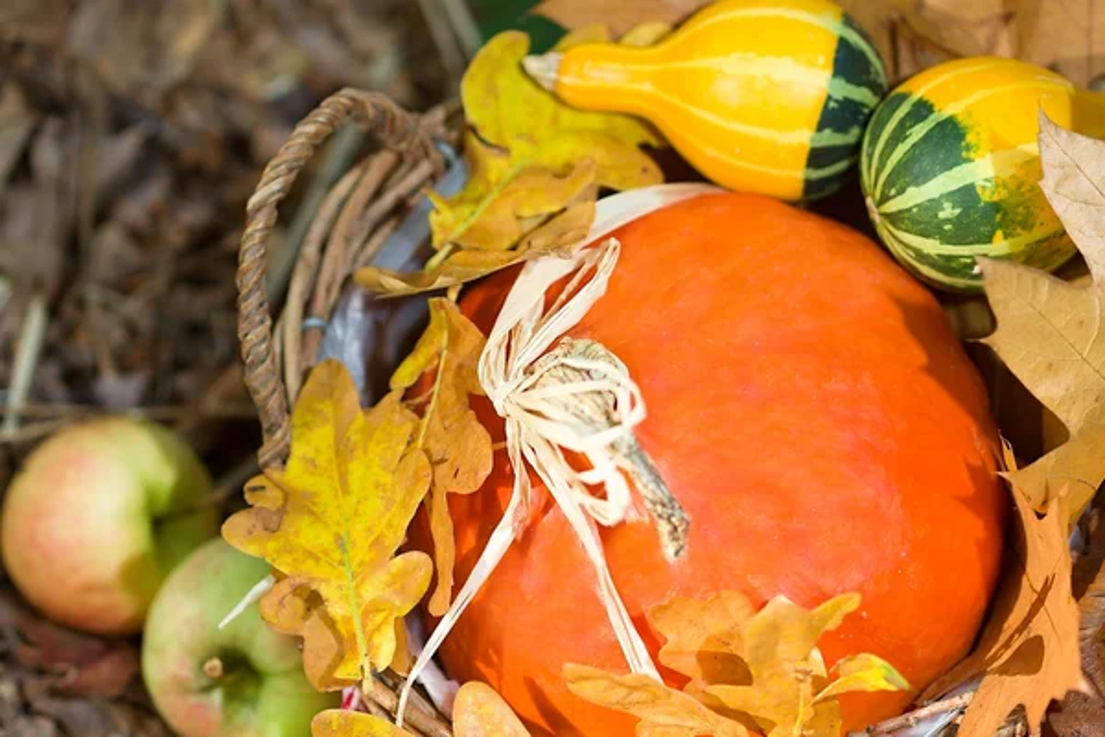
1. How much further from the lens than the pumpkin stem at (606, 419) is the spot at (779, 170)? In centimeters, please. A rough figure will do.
~13 centimeters
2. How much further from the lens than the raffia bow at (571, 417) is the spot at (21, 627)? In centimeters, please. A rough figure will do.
~26 centimeters
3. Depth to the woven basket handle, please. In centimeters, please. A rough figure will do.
~62 centimeters
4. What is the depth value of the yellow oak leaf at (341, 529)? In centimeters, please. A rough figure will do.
~61 centimeters
